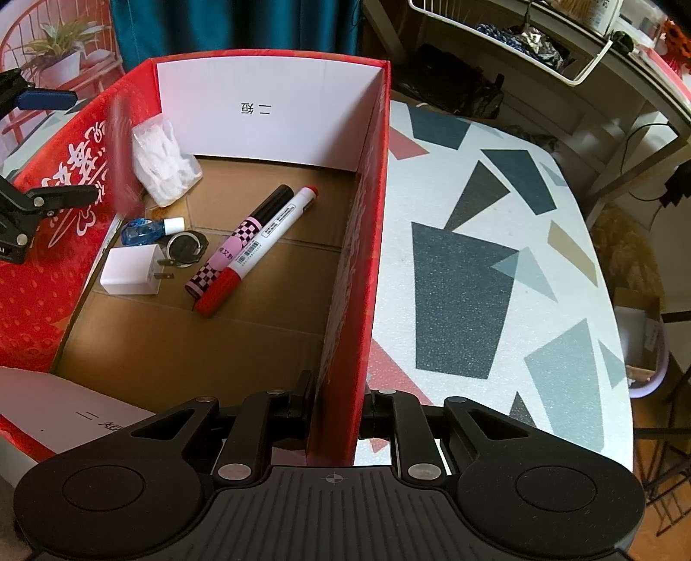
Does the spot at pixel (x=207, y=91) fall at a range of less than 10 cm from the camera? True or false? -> False
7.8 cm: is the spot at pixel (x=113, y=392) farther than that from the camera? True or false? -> True
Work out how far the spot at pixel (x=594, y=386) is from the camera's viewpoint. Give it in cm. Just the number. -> 22.7
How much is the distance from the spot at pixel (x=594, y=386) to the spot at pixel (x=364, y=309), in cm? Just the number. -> 29.1
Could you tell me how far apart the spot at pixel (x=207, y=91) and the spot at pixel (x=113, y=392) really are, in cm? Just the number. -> 26.8
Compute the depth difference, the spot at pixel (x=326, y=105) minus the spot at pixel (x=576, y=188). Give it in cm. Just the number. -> -56.2
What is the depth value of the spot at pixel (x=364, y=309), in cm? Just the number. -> 9.3
